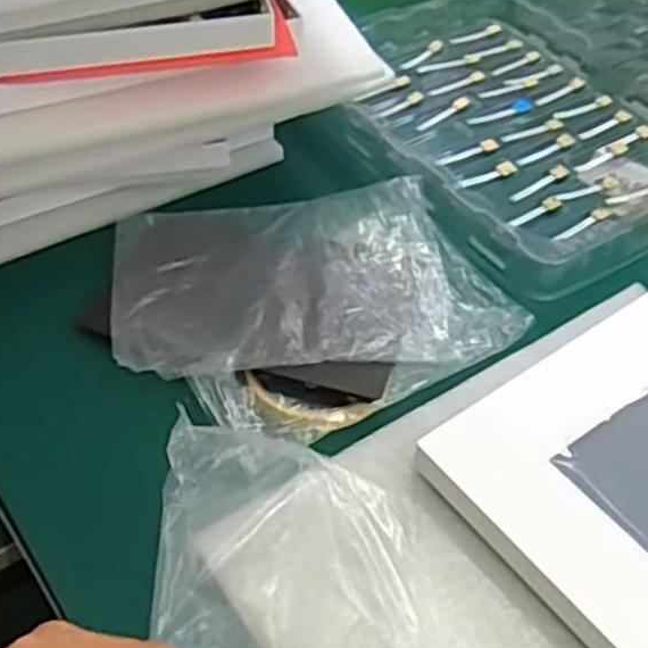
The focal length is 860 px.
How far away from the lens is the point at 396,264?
1.803ft

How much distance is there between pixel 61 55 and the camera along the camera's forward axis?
1.610ft

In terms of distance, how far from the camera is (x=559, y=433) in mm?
453

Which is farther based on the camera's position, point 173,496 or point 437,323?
point 437,323

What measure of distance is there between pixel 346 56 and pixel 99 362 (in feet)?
0.78

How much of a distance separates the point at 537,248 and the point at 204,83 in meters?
0.23

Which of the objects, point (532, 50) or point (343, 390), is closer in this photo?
point (343, 390)

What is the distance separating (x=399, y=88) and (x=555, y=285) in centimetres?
24.2

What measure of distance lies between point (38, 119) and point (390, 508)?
0.30 m

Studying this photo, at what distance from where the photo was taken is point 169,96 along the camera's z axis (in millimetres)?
523

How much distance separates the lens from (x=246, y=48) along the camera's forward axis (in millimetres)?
510

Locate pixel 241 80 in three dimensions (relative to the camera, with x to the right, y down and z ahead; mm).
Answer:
(-48, -142, 527)

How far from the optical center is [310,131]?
65.6 centimetres

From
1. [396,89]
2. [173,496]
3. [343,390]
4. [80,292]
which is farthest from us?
[396,89]

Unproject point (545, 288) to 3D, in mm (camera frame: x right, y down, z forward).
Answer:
(141, -22, 552)

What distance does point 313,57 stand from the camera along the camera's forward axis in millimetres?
534

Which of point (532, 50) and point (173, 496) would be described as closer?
point (173, 496)

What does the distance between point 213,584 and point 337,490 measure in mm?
81

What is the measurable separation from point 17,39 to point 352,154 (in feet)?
0.82

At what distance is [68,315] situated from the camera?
54.0 centimetres

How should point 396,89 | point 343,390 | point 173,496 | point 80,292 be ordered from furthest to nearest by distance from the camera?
point 396,89
point 80,292
point 343,390
point 173,496

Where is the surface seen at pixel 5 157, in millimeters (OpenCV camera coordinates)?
(-175, -90, 491)

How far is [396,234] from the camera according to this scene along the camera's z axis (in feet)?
1.86
